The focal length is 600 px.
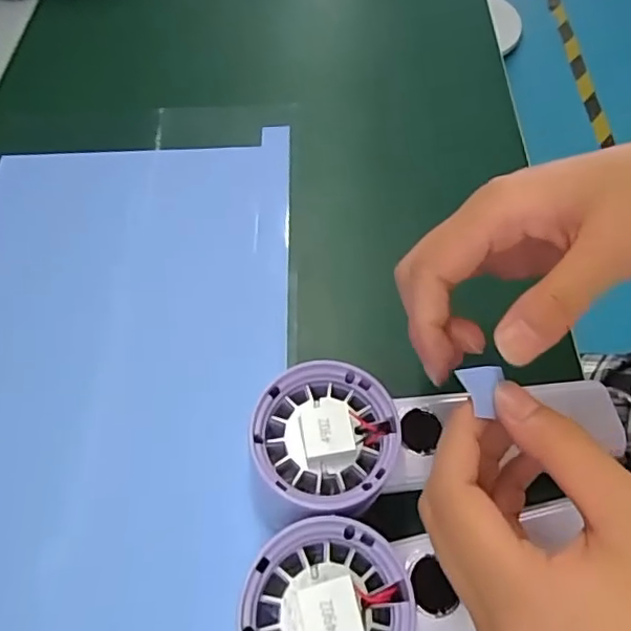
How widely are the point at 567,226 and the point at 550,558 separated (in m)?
0.113

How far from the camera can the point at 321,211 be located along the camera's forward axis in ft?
1.879

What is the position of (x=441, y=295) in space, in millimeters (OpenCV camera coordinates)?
(48, -8, 224)

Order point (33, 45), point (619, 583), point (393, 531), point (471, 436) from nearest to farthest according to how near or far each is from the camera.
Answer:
1. point (619, 583)
2. point (471, 436)
3. point (393, 531)
4. point (33, 45)

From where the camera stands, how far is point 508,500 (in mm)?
238

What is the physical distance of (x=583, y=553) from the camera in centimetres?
17.8

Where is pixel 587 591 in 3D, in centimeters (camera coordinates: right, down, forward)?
(7.8, 7.8, 17.0)

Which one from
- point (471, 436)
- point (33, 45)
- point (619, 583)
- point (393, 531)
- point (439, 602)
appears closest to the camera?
point (619, 583)

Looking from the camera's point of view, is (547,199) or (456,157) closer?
(547,199)

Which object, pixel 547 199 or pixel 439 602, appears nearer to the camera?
pixel 547 199

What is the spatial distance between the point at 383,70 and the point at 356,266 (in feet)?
0.622

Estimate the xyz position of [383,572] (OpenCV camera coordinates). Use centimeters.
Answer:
(2.7, 9.8, 23.6)

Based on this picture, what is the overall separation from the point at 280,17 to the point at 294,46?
0.033 m

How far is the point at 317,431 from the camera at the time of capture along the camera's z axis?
25.1 cm

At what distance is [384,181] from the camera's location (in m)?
0.566

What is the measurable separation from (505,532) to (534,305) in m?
0.075

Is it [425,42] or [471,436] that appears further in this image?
[425,42]

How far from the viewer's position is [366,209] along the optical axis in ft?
1.866

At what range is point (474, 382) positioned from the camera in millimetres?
215

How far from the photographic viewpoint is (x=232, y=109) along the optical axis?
55.6 cm

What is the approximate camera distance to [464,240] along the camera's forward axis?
21.8 cm

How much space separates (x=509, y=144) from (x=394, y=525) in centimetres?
39.0

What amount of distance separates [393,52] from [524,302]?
0.420 m
